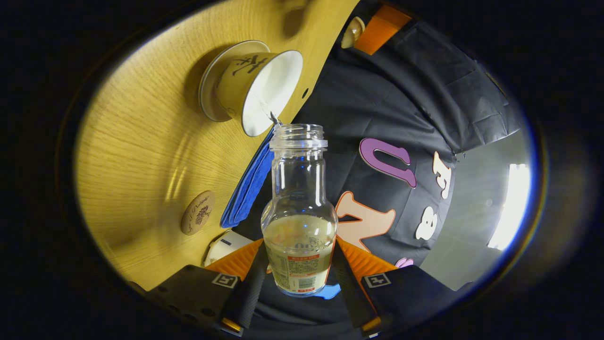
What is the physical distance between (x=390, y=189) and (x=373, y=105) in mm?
540

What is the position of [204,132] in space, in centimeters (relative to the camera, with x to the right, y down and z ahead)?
(-11.7, -5.6, 14.6)

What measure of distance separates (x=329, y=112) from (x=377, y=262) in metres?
0.748

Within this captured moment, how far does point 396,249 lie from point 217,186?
2.841ft

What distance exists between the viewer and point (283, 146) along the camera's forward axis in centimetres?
9.3

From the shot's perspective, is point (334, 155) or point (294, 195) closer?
point (294, 195)

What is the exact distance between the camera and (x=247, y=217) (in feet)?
1.826

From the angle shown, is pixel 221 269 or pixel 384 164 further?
pixel 384 164

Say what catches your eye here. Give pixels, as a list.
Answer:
- round coaster [198, 212]
- clear water bottle [299, 212]
- uncovered white teacup [257, 89]

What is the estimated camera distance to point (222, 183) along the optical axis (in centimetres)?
27.9

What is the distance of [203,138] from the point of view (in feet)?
0.495

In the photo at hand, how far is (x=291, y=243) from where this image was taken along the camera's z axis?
0.294 feet

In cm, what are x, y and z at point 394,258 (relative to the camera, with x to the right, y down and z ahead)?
(50.6, 52.4, 59.0)

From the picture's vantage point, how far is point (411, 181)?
678 mm

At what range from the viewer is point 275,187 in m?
0.103

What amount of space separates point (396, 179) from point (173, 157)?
0.835 meters

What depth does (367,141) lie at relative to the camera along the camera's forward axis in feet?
2.221

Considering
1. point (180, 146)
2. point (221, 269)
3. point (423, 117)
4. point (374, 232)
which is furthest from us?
point (423, 117)
